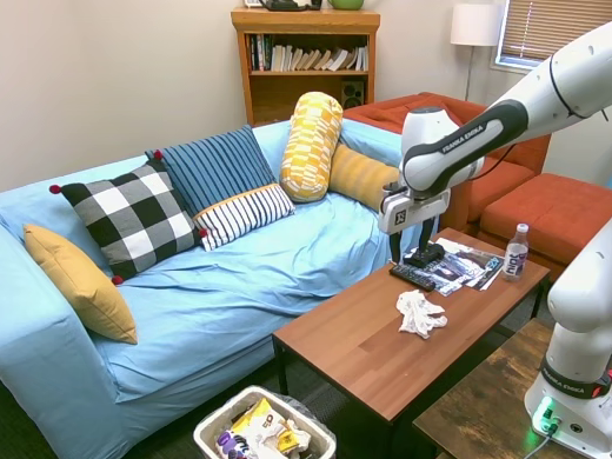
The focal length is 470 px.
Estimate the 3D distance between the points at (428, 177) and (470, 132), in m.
0.11
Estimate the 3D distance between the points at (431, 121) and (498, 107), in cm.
20.0
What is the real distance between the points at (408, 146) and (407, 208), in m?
0.14
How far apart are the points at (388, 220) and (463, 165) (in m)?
0.24
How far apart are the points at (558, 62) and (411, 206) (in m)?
0.42
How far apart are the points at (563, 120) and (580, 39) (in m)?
0.11
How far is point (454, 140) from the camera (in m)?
0.79
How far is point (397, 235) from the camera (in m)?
1.05
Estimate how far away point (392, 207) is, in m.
0.99
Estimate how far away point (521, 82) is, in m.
0.73
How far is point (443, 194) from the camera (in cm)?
108.2
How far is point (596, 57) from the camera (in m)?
0.64
